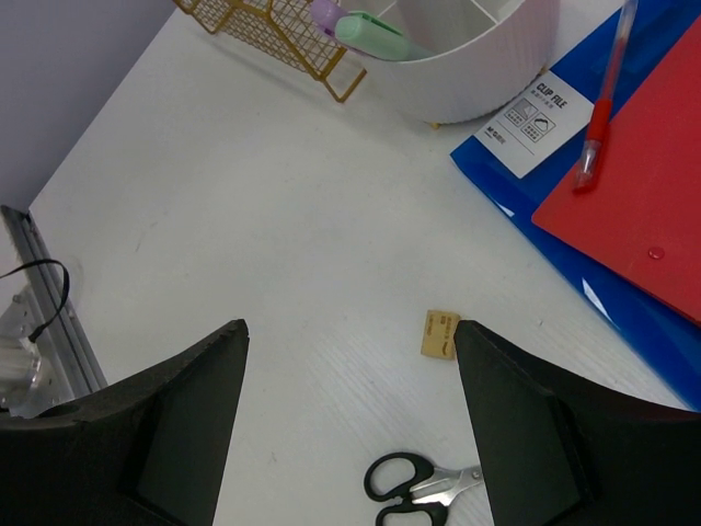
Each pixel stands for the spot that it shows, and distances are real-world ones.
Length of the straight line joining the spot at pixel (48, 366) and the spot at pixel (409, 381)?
around 43.1 cm
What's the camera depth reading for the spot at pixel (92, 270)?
around 52.3 cm
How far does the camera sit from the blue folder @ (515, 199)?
around 30.6 cm
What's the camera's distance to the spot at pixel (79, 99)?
around 63.8 cm
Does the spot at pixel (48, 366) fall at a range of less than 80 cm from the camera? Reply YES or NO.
YES
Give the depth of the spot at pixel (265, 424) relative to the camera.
around 35.5 cm
